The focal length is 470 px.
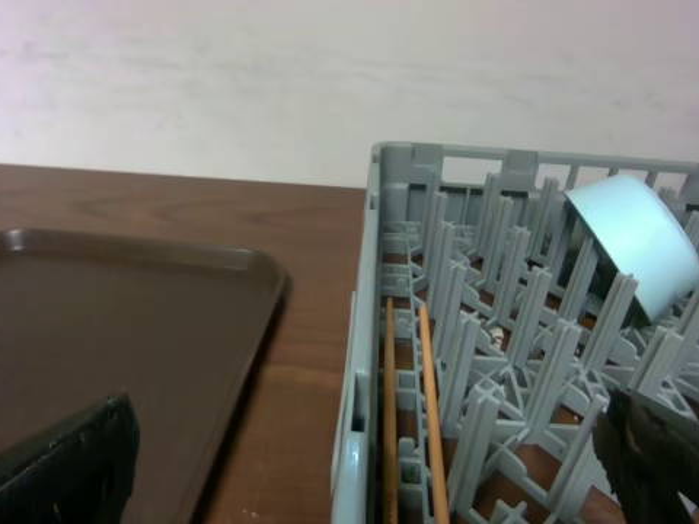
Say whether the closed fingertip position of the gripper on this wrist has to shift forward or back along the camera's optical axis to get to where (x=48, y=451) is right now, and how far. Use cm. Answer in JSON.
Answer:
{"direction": "back", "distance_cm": 2.6}

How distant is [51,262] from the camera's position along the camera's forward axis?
1.425ft

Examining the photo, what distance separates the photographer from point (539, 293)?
0.954ft

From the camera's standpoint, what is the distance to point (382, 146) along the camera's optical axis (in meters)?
0.46

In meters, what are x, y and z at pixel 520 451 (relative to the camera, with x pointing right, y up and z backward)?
(0.101, -0.112, -0.276)

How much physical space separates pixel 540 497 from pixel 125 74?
1.940ft

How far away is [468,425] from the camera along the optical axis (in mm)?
212

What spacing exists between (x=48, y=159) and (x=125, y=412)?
657mm

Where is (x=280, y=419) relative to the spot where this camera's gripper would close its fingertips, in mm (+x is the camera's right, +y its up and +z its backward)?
(-45, -65, -203)

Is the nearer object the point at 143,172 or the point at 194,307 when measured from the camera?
the point at 194,307

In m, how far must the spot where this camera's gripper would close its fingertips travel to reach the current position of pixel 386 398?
0.21

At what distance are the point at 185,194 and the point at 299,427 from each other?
0.38 m

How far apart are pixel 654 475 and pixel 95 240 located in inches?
18.88

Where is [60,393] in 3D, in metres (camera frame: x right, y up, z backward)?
(-0.186, -0.085, -0.306)

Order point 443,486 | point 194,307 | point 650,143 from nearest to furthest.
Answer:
point 443,486 → point 194,307 → point 650,143

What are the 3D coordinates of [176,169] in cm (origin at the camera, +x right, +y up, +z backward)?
(-22.3, 12.0, -61.7)

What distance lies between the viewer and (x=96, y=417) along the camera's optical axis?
0.08 meters

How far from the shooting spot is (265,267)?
1.420 feet

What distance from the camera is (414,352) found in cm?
33.4

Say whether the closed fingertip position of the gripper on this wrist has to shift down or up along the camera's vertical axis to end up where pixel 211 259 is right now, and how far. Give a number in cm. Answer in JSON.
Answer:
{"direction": "up", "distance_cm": 3.6}

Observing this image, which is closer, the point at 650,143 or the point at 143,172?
the point at 650,143

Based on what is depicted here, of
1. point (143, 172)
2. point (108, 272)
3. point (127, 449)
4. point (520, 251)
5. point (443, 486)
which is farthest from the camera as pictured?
point (143, 172)

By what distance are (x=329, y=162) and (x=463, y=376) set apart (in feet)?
1.29

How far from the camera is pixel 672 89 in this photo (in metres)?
0.52

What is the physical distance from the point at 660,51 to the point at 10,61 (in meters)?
0.74

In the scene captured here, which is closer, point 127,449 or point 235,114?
point 127,449

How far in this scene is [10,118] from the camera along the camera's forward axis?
1.960ft
